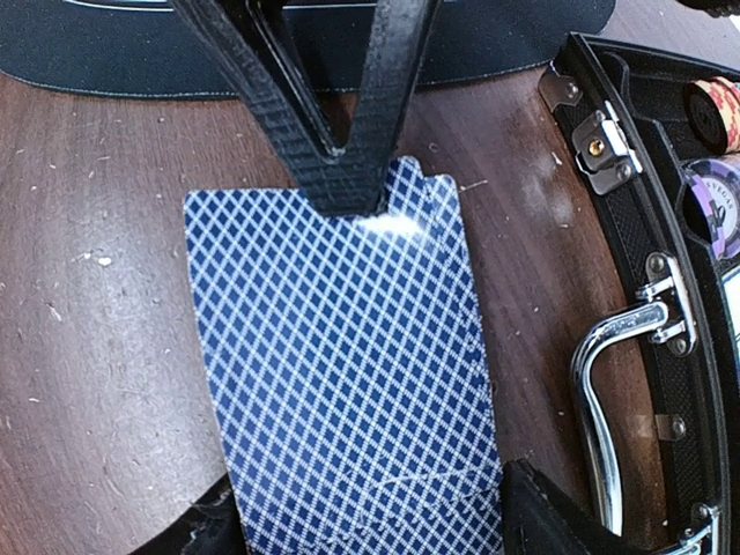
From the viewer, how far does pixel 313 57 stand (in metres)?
0.125

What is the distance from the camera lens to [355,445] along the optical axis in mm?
78

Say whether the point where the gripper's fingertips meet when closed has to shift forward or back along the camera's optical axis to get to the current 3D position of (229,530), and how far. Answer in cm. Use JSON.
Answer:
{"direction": "back", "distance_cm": 1.9}

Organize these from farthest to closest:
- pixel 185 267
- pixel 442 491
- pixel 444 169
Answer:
pixel 444 169 > pixel 185 267 > pixel 442 491

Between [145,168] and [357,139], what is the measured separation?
76 mm

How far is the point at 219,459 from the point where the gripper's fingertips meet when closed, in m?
0.045

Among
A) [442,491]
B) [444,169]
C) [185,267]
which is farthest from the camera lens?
[444,169]

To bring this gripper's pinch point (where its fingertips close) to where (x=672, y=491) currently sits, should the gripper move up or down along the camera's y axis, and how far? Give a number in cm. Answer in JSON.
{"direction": "down", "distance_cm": 3.3}

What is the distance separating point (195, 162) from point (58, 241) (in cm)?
5.4

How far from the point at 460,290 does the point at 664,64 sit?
0.153m

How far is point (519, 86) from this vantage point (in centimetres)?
14.1

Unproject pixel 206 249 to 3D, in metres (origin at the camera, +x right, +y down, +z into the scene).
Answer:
(-0.037, -0.005, 0.081)

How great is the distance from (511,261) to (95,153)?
0.145 metres

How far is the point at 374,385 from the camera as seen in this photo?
0.270 ft

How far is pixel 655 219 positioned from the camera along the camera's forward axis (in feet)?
0.342

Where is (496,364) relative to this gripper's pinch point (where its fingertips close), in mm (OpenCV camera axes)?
(35, -27, 22)

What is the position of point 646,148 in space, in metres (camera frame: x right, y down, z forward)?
(0.090, -0.042, 0.105)

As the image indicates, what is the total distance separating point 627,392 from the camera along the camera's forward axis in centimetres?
12.0

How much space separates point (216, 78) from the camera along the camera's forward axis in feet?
0.383

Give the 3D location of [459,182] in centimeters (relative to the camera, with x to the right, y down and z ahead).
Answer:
(2.8, -3.0, 12.5)

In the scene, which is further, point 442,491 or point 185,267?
point 185,267

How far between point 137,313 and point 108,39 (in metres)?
0.114

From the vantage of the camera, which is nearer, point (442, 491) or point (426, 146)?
point (442, 491)

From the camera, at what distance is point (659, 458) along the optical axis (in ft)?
0.382

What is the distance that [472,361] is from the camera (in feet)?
0.289

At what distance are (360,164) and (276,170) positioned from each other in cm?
4.2
